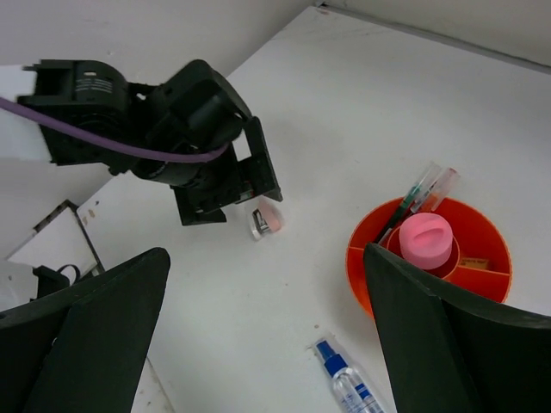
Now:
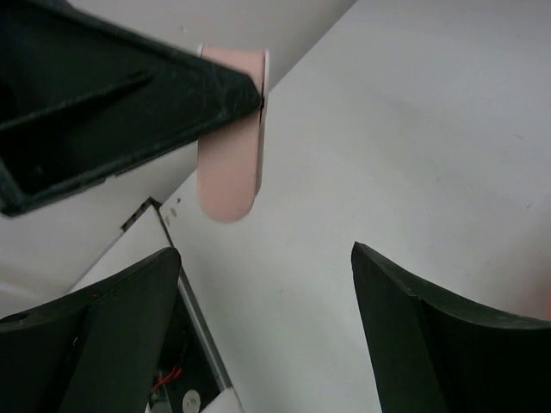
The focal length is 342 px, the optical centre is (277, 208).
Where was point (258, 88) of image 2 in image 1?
moved
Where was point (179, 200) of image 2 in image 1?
[98, 202]
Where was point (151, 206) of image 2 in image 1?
[67, 208]
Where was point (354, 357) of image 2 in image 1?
[242, 315]
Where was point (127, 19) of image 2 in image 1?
[58, 40]
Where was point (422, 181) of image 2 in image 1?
[295, 190]
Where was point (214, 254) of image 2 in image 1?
[131, 248]
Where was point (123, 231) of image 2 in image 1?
[36, 231]
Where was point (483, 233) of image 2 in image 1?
[330, 225]
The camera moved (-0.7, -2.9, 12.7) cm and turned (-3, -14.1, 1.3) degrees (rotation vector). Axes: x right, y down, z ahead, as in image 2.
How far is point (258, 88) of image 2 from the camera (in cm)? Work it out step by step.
Same point in image 1: it moved, so can't triangulate
Depth ≈ 11.6 cm
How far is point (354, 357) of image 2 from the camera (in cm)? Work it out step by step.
Same point in image 1: (242, 315)
Lens distortion: small
With the camera's turn undone = (242, 315) rotated by (3, 14.1, -1.3) degrees = (329, 296)
Parallax in y = 296 − 357 = -61 px
Pixels from centre = 296 − 208 = 88 px
Depth = (focal length × move down − pixels from centre × move ahead) ÷ parallax = (342 × (-2.9) − 88 × 12.7) ÷ (-61) = (-991.8 − 1117.6) ÷ (-61) = -2109.4 ÷ (-61) = 34.6 cm
